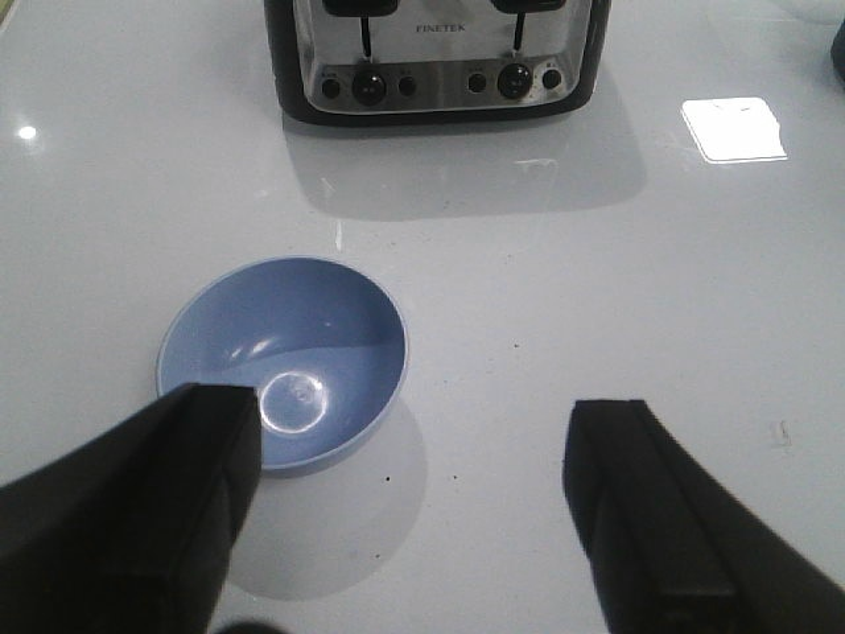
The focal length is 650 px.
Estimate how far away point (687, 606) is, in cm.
7.0
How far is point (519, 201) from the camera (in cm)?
50.2
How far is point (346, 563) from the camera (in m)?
0.340
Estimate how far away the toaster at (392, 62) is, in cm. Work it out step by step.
Actual span ≈ 25.3 cm
Edge pixels: (272, 62), (597, 62)
Span in pixels = 597 - 272 = 325 px
Distance from the camera = focal length × actual span / span in pixels = 650 × 25.3 / 325 = 50.6 cm
